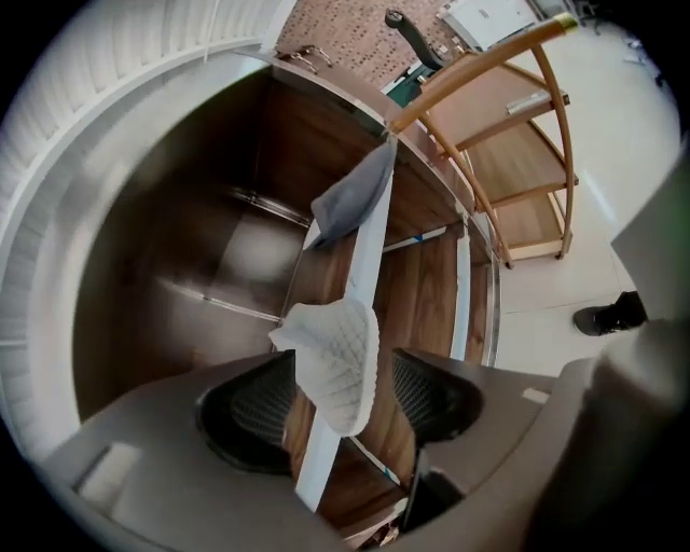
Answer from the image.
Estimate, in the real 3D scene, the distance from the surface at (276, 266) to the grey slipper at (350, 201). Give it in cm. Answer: 41cm
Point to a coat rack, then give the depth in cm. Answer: I can't see the coat rack here.
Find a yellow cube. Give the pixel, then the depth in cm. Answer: I don't see any yellow cube in this image.
